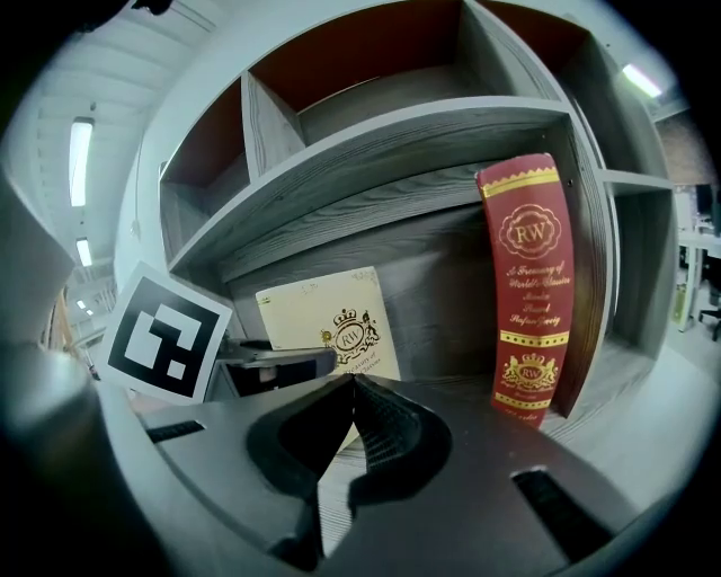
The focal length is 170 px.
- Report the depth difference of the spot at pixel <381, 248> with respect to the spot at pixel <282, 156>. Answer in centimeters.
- The extra depth of the spot at pixel <381, 248> over the spot at pixel <282, 156> is 8.1 cm.
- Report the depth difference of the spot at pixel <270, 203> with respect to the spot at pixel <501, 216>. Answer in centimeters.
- The extra depth of the spot at pixel <270, 203> over the spot at pixel <501, 216> is 9.3 cm.
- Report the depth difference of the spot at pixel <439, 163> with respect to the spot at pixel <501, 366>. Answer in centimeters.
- The extra depth of the spot at pixel <439, 163> over the spot at pixel <501, 366> is 6.9 cm.
